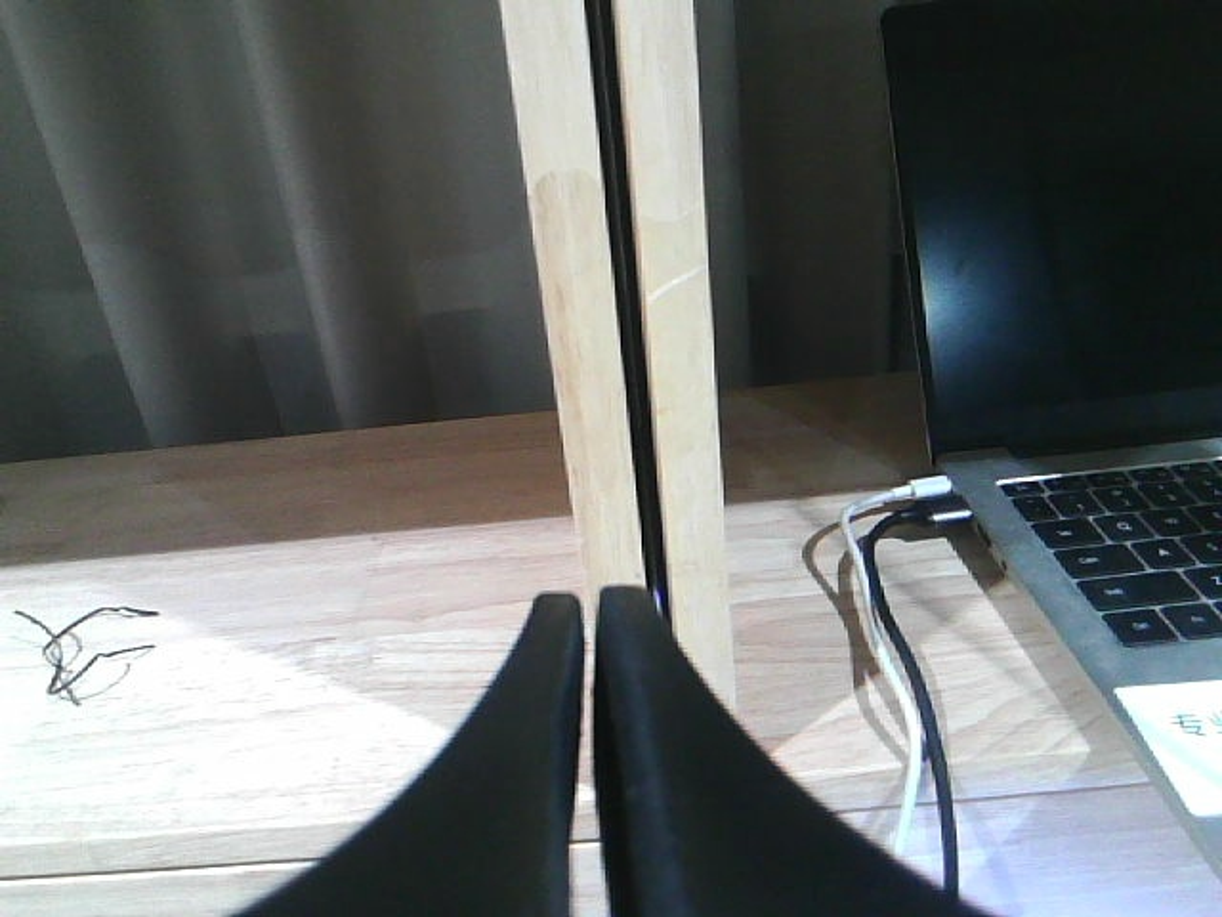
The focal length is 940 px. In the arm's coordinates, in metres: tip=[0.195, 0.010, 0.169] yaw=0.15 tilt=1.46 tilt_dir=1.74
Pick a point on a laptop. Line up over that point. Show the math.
Laptop: pixel (1058, 123)
Spot straight below the gripper: below the picture
Offset right in the picture ≈ 0.218 m
Offset up in the picture ≈ 0.359 m
Picture right, in the arm's axes = (cos(yaw), sin(yaw)) = (cos(0.15), sin(0.15)) = (0.989, 0.149)
Picture up, in the arm's axes = (-sin(yaw), cos(yaw)) = (-0.149, 0.989)
Move = offset right * picture right + offset up * picture up = 0.218 * (0.989, 0.149) + 0.359 * (-0.149, 0.989) = (0.162, 0.388) m
Goal = tip + move = (0.195, 0.010) + (0.162, 0.388) = (0.357, 0.398) m
Distance to move = sqrt(0.162^2 + 0.388^2) = 0.420 m
Lined up already (within 0.02 m)? 0.420 >= 0.02, so no
